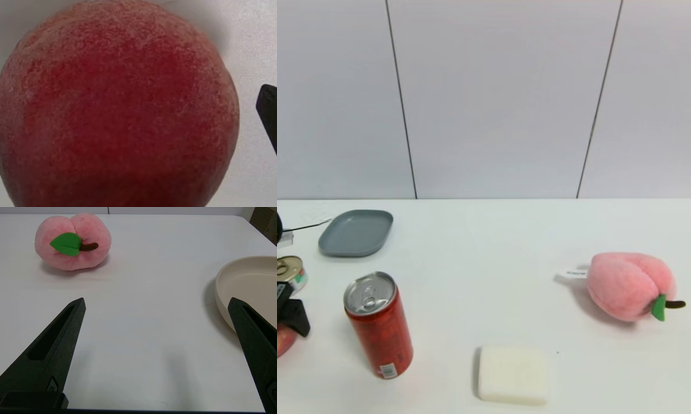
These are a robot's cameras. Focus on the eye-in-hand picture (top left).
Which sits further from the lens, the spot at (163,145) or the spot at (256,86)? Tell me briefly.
The spot at (256,86) is farther.
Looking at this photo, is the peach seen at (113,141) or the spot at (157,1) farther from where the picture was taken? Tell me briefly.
It's the spot at (157,1).
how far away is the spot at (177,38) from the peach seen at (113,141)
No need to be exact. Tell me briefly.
roughly 3 cm
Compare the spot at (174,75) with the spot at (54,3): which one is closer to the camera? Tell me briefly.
Going with the spot at (174,75).
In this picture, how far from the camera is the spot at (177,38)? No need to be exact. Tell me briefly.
That's 9 cm.
